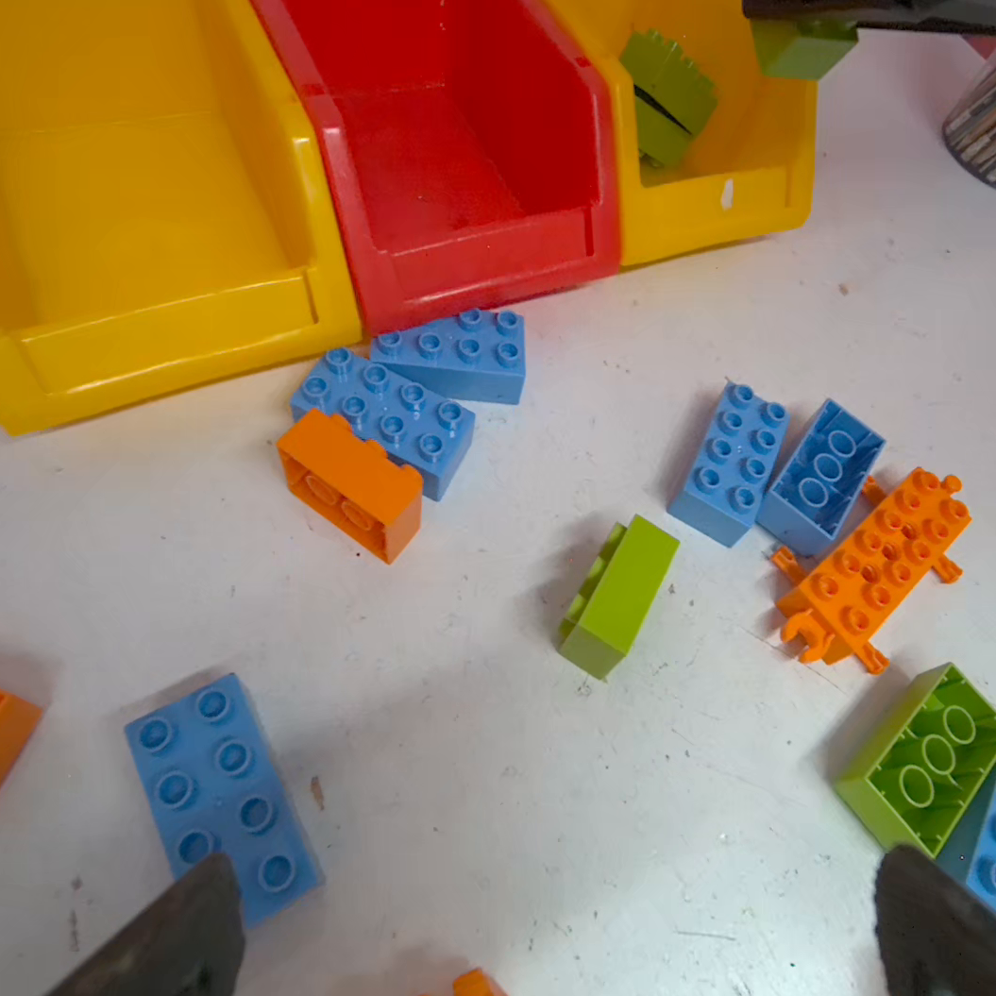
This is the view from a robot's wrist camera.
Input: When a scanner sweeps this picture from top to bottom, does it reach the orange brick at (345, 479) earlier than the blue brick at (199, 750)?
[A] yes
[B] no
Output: [A] yes
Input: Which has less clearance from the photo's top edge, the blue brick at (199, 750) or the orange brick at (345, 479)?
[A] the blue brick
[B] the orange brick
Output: [B] the orange brick
